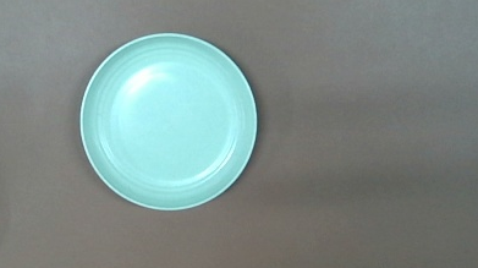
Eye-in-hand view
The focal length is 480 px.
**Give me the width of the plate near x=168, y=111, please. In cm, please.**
19.8 cm

